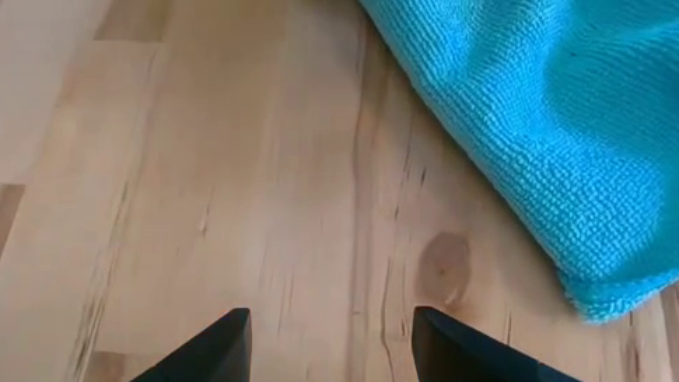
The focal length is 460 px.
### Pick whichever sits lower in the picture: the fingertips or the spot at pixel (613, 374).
the spot at pixel (613, 374)

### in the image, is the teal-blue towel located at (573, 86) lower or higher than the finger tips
higher

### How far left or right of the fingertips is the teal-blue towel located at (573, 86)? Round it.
9cm right

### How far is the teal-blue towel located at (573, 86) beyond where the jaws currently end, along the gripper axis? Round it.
7cm

